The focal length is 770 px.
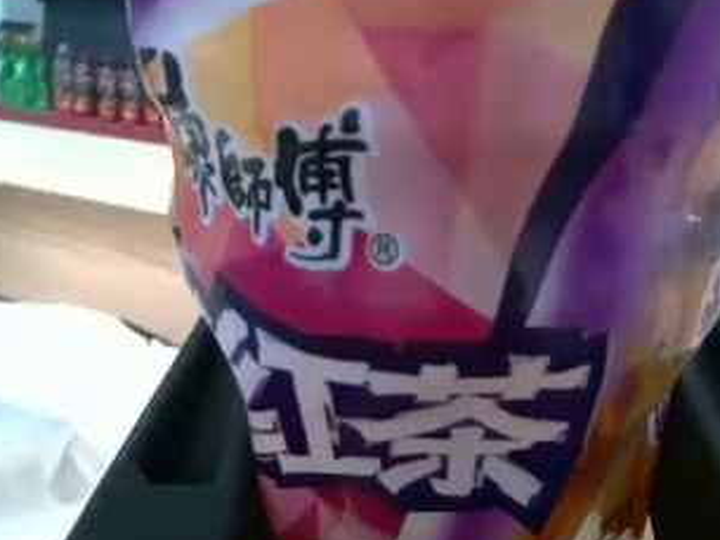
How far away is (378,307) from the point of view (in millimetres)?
64

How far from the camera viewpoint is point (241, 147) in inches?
2.42

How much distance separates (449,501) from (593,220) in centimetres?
3.1

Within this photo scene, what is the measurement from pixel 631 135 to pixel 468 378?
2.5cm

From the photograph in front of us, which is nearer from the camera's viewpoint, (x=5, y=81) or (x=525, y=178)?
(x=525, y=178)

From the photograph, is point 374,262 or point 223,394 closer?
point 374,262

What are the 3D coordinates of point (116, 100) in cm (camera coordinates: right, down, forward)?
(-61.3, -42.7, 196.0)

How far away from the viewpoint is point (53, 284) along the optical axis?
69.8cm

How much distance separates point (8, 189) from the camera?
68.6cm

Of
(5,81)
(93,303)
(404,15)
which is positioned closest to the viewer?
(404,15)

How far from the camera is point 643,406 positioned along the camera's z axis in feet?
0.25

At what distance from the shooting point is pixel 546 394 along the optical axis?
0.07 metres

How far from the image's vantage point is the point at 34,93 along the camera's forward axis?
2.14 metres

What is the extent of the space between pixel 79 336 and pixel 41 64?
1.94m

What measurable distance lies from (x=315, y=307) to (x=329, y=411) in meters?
0.01

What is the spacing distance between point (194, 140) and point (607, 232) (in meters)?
0.04

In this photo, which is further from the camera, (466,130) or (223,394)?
(223,394)

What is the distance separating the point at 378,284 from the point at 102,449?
433 millimetres

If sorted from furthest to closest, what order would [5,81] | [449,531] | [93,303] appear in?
1. [5,81]
2. [93,303]
3. [449,531]

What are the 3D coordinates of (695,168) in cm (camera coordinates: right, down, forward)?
(2.8, -0.8, 6.2)

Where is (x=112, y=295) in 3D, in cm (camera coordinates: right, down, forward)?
(-21.5, 2.3, 67.4)

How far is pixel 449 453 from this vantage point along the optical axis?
71 mm

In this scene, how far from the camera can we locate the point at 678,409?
89mm
